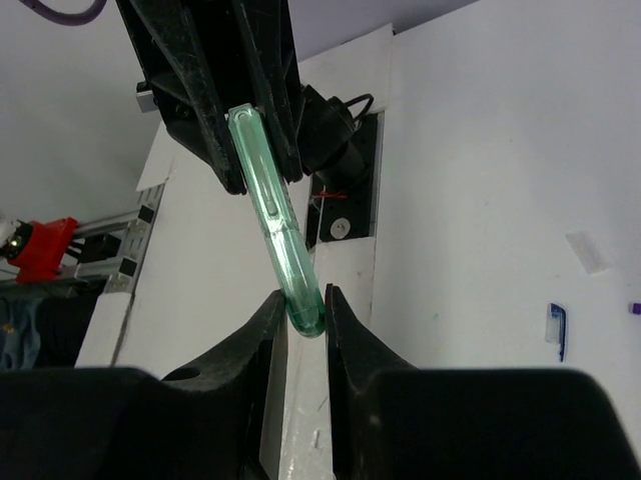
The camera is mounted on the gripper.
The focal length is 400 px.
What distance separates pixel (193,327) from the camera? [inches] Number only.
23.6

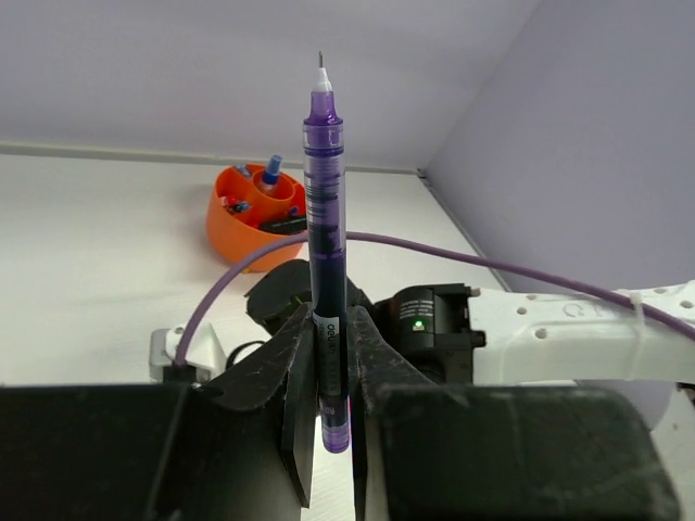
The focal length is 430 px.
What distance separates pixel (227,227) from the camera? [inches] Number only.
21.6

